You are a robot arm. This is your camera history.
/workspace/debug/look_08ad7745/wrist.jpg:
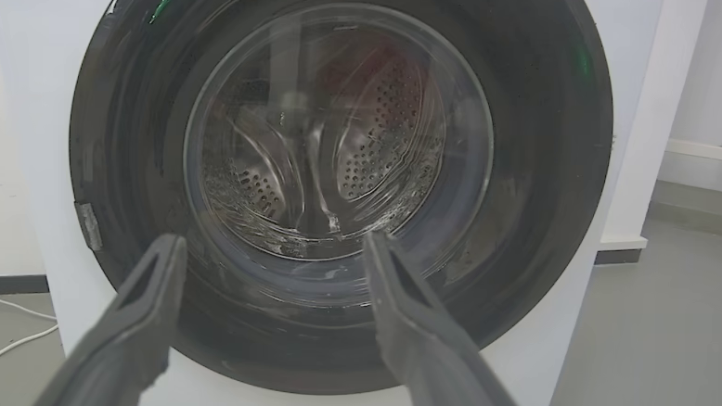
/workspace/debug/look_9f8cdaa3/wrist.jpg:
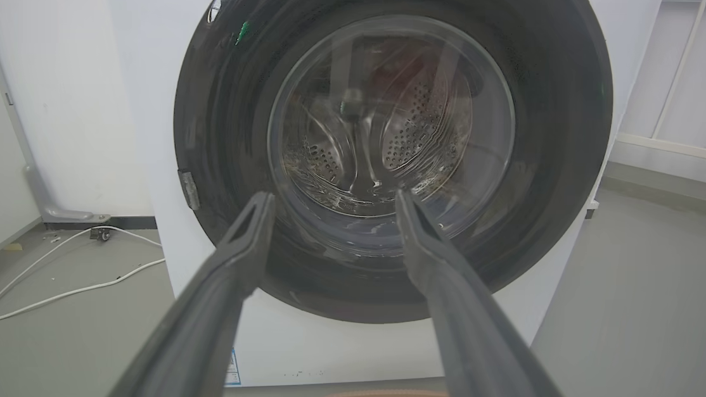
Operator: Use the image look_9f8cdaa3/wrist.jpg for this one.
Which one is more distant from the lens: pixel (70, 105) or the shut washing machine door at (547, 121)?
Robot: pixel (70, 105)
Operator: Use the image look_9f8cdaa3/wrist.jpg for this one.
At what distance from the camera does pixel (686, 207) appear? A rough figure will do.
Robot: 1.32m
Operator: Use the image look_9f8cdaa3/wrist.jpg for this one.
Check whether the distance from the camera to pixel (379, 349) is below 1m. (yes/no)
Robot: yes
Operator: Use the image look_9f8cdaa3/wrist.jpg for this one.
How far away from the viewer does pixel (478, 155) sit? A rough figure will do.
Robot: 0.43m
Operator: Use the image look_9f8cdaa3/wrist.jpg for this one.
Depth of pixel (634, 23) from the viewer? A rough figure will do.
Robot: 0.34m
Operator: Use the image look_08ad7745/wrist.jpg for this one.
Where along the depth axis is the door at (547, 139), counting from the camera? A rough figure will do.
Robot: 0.45m
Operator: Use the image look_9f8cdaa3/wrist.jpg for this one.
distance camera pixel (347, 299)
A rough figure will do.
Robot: 0.45m
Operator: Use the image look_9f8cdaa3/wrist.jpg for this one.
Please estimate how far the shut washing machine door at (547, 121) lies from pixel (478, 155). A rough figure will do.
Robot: 0.10m
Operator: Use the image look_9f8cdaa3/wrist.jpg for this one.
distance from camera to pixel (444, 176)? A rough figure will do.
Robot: 0.47m
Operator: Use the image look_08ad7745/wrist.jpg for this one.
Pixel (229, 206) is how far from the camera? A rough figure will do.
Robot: 0.49m
